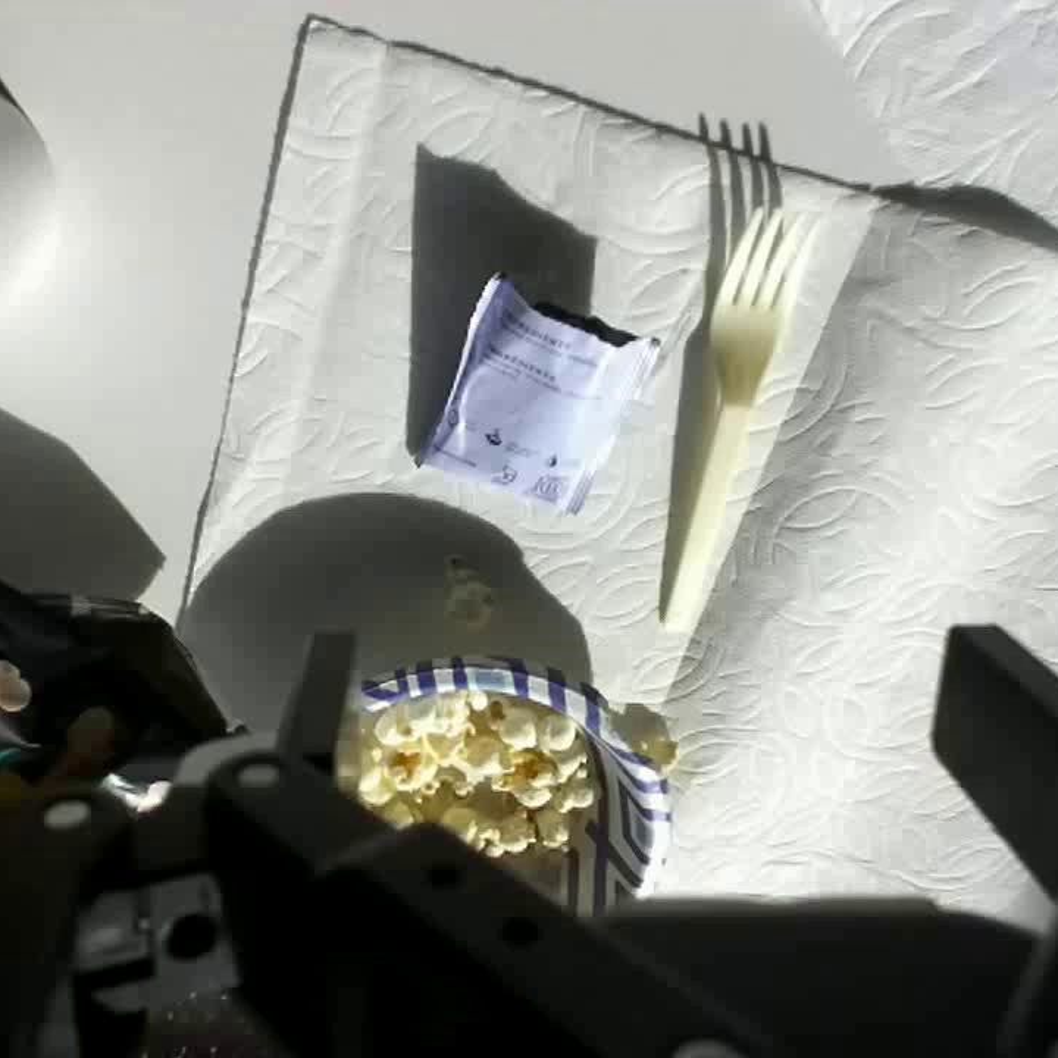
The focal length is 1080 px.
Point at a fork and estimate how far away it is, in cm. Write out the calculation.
Pixel: (760, 281)
Endpoints: (661, 608), (782, 211)
Size in the image = sqrt((782 - 661)^2 + (608 - 211)^2) = 415 px
True size: about 14.8 cm
Distance = focal length * true size / size in the image = 1080 * 14.8 / 415 = 38.5 cm
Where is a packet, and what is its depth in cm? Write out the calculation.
Pixel: (551, 369)
Endpoints: (459, 368), (616, 435)
Size in the image = sqrt((616 - 459)^2 + (435 - 368)^2) = 171 px
True size: about 5.8 cm
Distance = focal length * true size / size in the image = 1080 * 5.8 / 171 = 36.6 cm
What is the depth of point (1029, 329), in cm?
37.0
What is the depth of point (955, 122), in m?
0.34
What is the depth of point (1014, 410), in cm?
38.1
